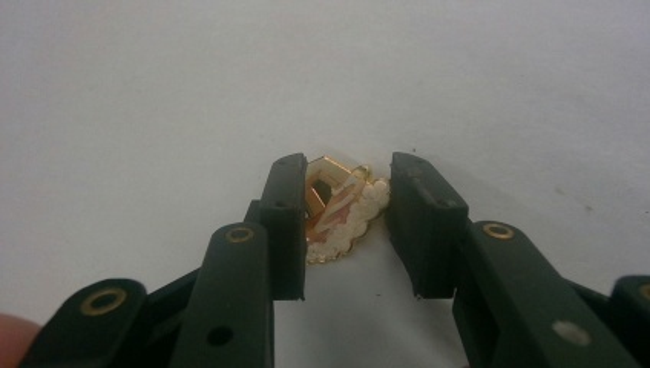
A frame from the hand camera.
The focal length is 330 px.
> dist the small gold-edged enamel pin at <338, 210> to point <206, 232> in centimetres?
6
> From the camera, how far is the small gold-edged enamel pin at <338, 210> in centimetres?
10
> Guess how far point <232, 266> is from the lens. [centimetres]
6
